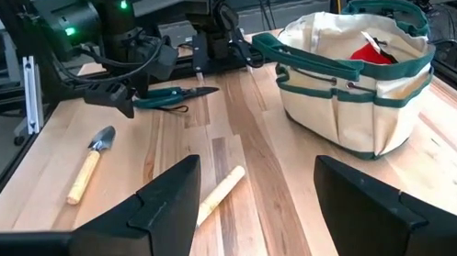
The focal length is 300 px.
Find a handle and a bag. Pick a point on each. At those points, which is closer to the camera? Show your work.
Handle: pixel (78, 187), depth: about 40.4 cm
Bag: pixel (352, 99), depth: about 33.9 cm
Compare the depths: 33.9 < 40.4
Closer: bag
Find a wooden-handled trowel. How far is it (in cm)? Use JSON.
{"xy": [101, 143], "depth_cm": 48.3}
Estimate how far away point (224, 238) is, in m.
0.329
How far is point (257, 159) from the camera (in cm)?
42.0
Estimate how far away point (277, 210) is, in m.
0.348
